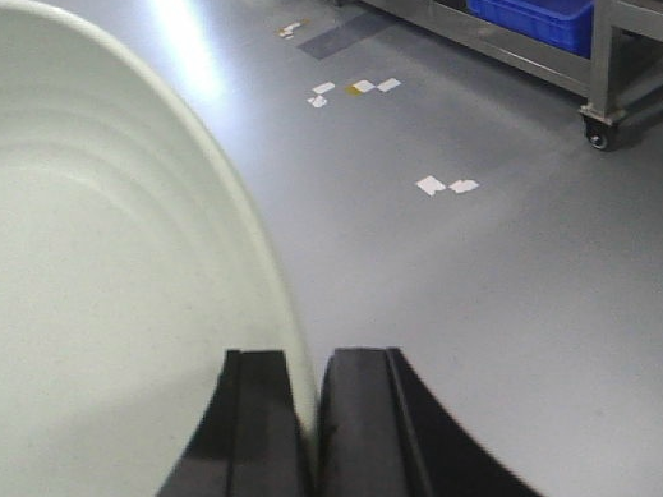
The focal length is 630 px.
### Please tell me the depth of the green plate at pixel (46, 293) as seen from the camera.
About 167 mm

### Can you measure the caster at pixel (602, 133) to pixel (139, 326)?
About 1535 mm

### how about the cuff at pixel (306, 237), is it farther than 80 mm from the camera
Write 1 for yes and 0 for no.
I can't spot any cuff.

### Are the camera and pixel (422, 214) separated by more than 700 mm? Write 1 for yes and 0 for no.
1

